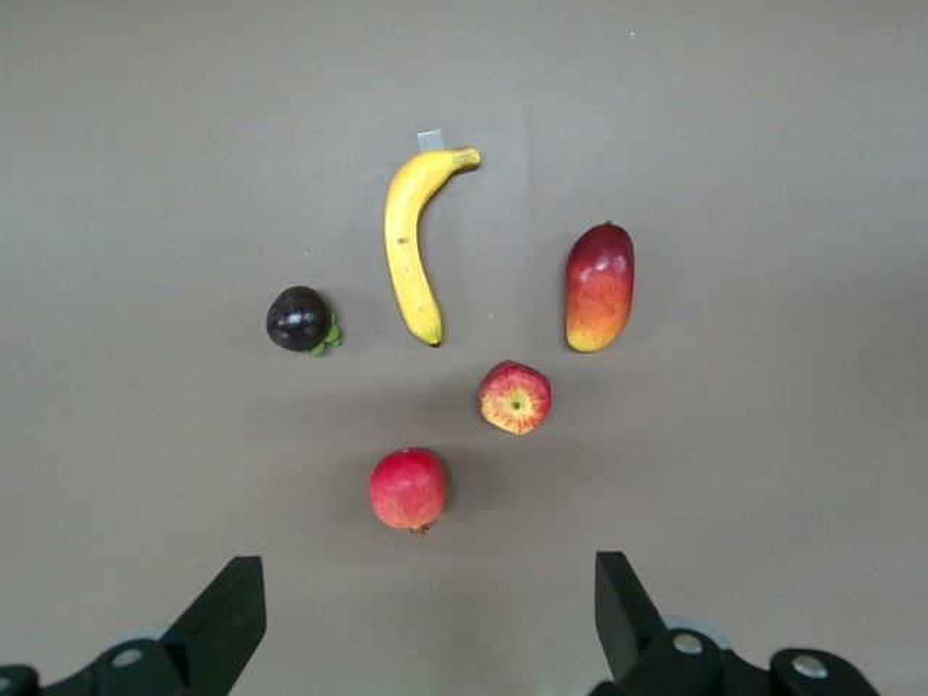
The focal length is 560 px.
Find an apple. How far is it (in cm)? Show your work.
Pixel: (515, 399)
Opposite edges: (483, 382), (547, 414)
Apparent size = sqrt((547 - 483)**2 + (414 - 382)**2) = 72 px
Real size ~ 6.6 cm
Distance from the camera = focal length * real size / apparent size = 560 * 6.6 / 72 = 51.3 cm
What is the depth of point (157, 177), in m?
0.546
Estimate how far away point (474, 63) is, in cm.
52.8
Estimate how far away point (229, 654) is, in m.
0.129
